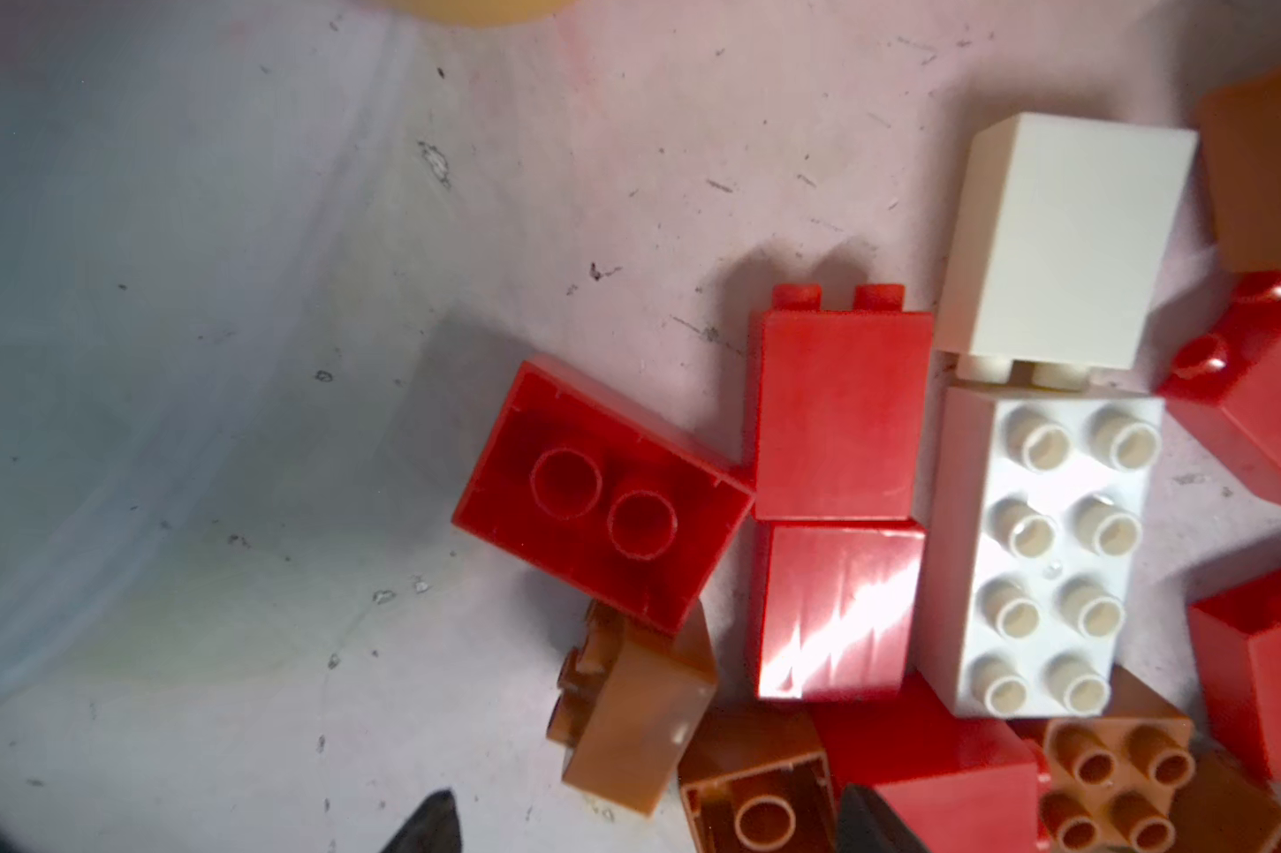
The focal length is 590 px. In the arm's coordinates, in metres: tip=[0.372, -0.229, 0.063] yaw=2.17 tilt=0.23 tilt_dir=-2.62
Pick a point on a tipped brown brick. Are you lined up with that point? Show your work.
Tipped brown brick: at (633, 718)
Where the gripper would land: (648, 711)
Offset right in the image ≈ -0.003 m
Offset up in the image ≈ -0.001 m
Image right, in the arm's axes = (cos(yaw), sin(yaw)) = (cos(2.17), sin(2.17)) = (-0.564, 0.826)
Image up, in the arm's axes = (-sin(yaw), cos(yaw)) = (-0.826, -0.564)
Move = offset right × image right + offset up × image up = -0.003 × (-0.564, 0.826) + (-0.001) × (-0.826, -0.564) = (0.003, -0.002) m
New position = tip + move = (0.372, -0.229) + (0.003, -0.002) = (0.375, -0.231) m
Distance to move = √(0.003² + (-0.002)²) = 0.004 m
Lined up (within 0.02 m)? 0.004 < 0.02, so yes
